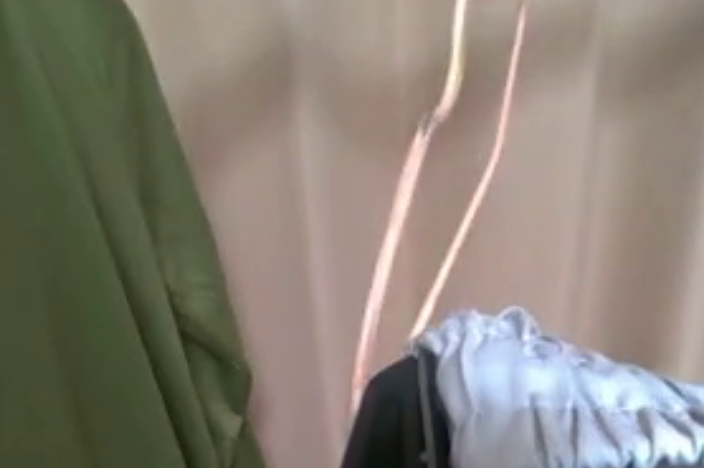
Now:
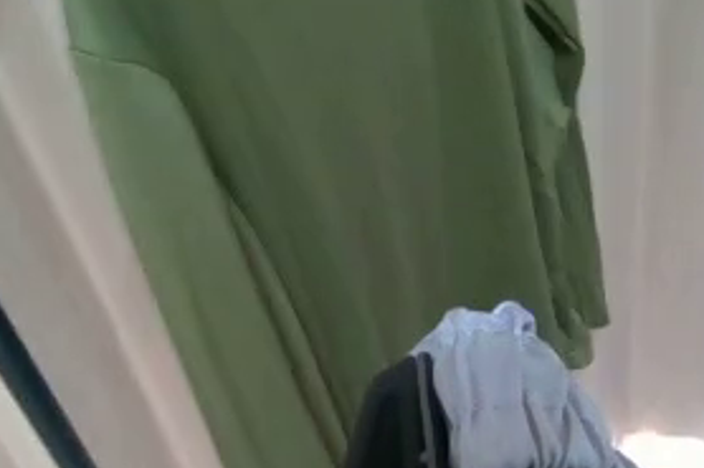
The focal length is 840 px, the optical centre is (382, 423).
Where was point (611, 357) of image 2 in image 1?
out of view
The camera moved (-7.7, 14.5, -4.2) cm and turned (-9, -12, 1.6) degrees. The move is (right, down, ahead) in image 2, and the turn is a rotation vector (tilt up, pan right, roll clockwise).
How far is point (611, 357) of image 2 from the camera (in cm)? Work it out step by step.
In image 1: out of view, so can't triangulate
Depth ≈ 106.5 cm
